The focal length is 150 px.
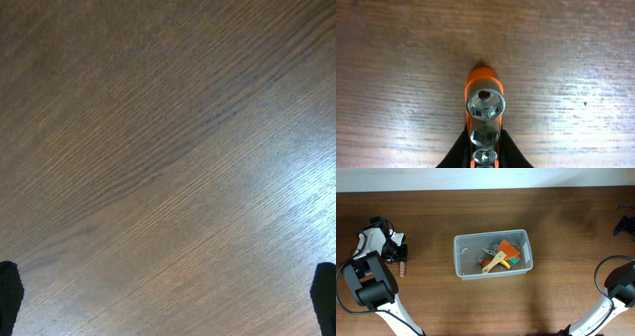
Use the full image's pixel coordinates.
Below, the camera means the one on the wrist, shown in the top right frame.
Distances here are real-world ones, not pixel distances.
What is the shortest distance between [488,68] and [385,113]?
0.066 metres

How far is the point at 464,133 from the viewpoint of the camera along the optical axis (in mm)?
85

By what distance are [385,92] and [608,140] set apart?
0.147 metres

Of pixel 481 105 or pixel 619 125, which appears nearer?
pixel 481 105

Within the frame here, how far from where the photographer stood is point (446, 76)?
79 millimetres

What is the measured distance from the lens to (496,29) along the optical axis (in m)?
0.069

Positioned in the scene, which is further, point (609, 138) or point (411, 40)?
point (609, 138)

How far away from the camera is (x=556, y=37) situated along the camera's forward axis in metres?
0.072

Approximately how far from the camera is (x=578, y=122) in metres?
0.096

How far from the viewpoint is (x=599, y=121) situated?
0.317 feet

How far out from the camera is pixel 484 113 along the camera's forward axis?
7.0cm

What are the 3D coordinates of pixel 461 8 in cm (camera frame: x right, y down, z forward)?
(-1.0, -3.3, 6.5)

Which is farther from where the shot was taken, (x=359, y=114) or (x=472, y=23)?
(x=359, y=114)

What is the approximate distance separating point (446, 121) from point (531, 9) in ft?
0.249

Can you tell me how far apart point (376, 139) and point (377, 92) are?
3.7 centimetres

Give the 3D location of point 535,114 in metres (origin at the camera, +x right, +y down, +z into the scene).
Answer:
(0.030, 0.018, 0.092)

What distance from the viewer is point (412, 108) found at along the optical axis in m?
0.087

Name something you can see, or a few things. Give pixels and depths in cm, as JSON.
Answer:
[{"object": "orange socket rail", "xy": [481, 72], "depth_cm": 7.3}]
